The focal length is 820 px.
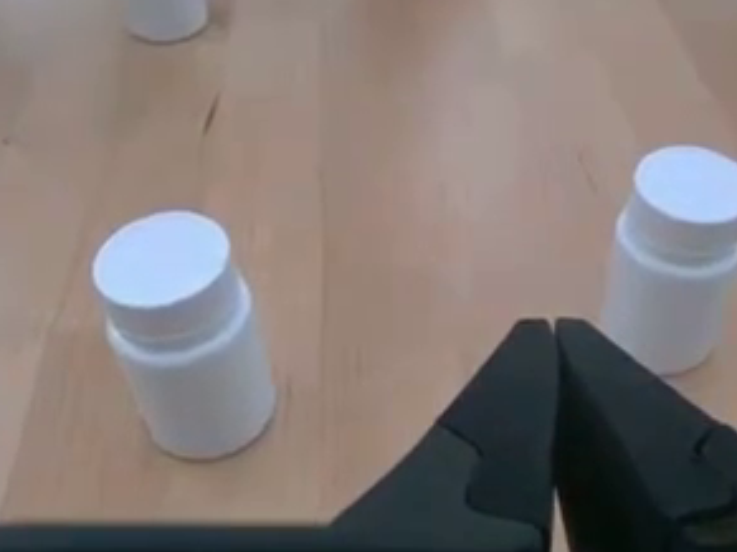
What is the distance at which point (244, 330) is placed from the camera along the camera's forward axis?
23.7 cm

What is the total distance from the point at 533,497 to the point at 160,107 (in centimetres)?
36.1

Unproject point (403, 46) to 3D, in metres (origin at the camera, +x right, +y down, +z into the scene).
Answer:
(0.019, -0.119, 0.421)

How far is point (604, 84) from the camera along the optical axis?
38.8 centimetres

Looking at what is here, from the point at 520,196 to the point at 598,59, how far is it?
117 mm

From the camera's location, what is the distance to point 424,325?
0.293 meters

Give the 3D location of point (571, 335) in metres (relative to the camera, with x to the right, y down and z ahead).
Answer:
(0.025, 0.007, 0.097)

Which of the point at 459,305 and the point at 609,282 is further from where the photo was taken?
the point at 459,305

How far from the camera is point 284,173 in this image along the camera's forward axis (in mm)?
356

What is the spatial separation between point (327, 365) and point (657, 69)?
0.235m

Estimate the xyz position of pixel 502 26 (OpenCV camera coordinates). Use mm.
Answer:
(73, -134, 431)

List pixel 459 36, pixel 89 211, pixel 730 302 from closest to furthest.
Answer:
pixel 730 302, pixel 89 211, pixel 459 36

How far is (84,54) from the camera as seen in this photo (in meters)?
0.431

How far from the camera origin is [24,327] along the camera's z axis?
305 millimetres

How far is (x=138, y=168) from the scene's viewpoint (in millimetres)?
363

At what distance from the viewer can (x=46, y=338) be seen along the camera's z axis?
0.300 metres

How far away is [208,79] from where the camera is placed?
1.341ft

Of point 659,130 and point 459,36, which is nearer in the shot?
point 659,130

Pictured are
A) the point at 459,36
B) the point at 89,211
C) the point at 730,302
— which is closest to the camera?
the point at 730,302

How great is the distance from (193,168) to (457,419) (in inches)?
11.86

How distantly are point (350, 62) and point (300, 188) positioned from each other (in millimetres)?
100

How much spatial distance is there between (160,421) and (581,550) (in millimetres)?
183
